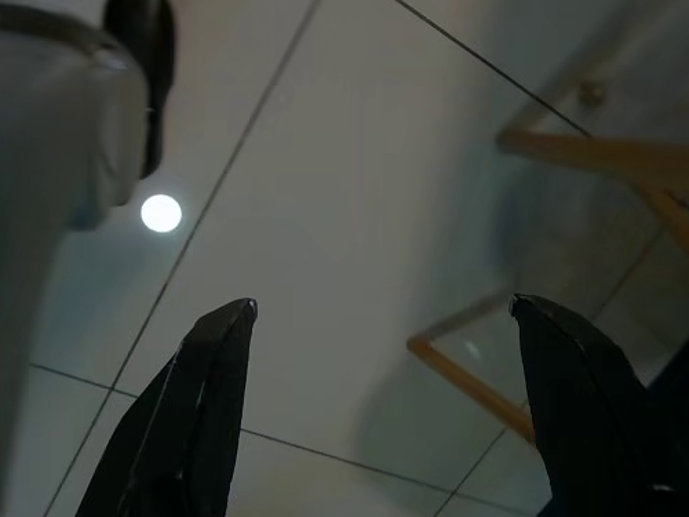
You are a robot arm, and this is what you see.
Prompt: Report the point-to-point distance between the spot at pixel (272, 168) and the spot at pixel (422, 0). Measure in m.
Response: about 0.255 metres

Prompt: farther from camera: the spot at pixel (192, 513) or the spot at pixel (212, 166)?
Response: the spot at pixel (212, 166)

Prompt: Looking at this photo, what's the depth of the spot at pixel (681, 101), in m?
Response: about 0.790 metres

Prompt: I want to know how far the spot at pixel (463, 71) is from the spot at pixel (342, 59). Measure in m.
Response: about 0.147 metres

